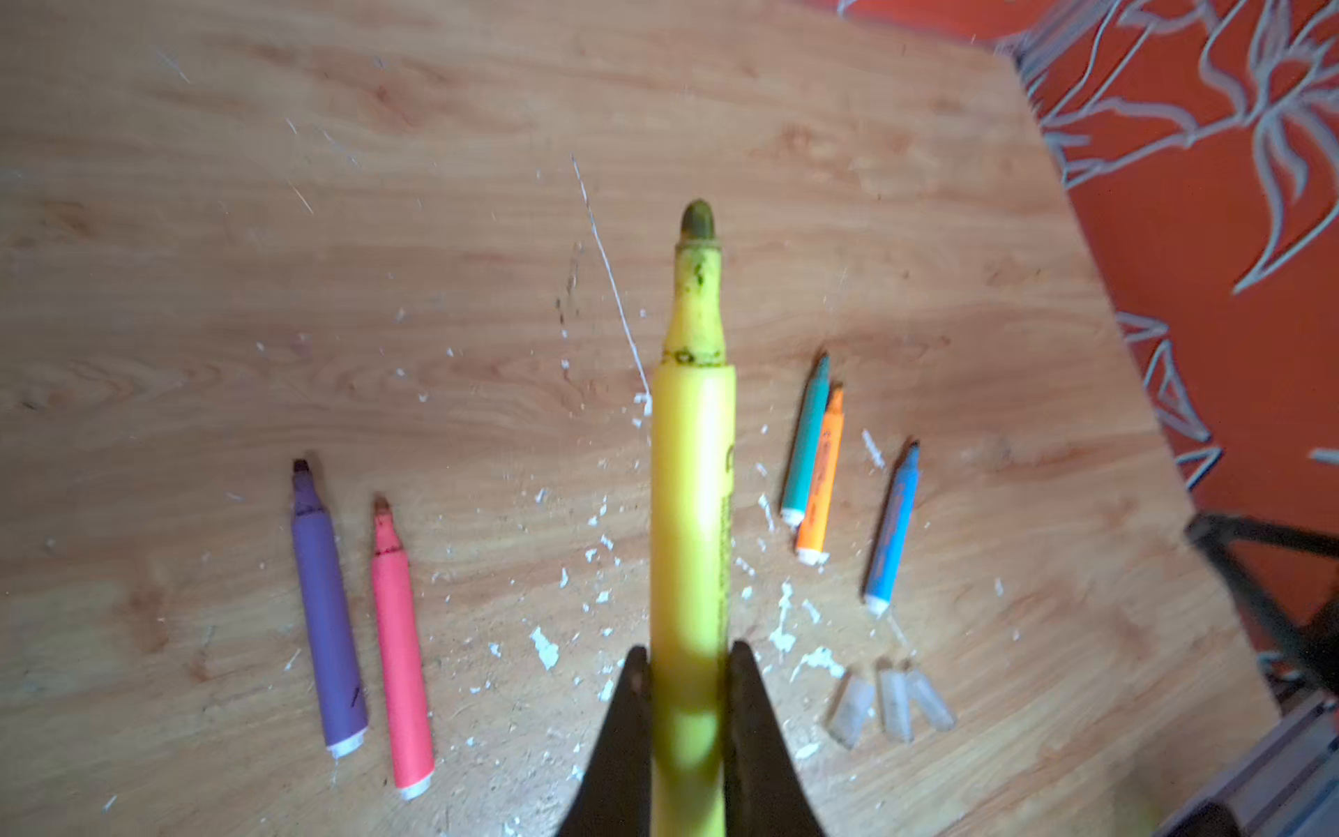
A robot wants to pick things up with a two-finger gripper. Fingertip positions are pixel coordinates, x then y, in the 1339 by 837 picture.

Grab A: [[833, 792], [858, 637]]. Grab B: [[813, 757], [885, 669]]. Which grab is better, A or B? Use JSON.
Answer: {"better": "A", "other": "blocked"}

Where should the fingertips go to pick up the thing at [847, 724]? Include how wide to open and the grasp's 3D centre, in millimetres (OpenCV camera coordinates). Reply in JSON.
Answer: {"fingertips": [[833, 757], [864, 668]], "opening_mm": 51, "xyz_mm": [104, 178, 290]}

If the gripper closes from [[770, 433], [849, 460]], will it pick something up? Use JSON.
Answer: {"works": true}

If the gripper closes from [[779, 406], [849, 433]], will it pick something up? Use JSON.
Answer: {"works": true}

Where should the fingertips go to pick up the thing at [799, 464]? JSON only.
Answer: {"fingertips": [[778, 438], [840, 463]]}

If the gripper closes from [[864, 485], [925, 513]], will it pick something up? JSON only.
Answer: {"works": true}

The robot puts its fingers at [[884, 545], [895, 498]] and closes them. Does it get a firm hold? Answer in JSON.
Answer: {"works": false, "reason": "too_narrow"}

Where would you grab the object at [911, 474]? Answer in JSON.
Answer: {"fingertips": [[861, 521], [916, 518]]}

